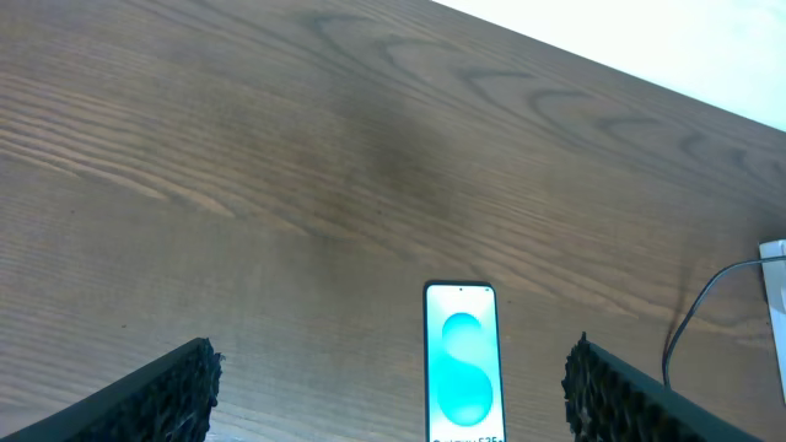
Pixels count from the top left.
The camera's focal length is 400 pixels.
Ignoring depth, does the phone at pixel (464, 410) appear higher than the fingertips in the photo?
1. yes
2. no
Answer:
2
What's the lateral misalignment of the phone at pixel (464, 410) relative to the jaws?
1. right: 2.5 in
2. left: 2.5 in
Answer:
1
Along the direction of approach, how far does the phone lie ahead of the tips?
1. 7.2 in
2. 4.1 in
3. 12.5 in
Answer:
1
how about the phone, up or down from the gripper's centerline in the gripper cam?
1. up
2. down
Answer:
2
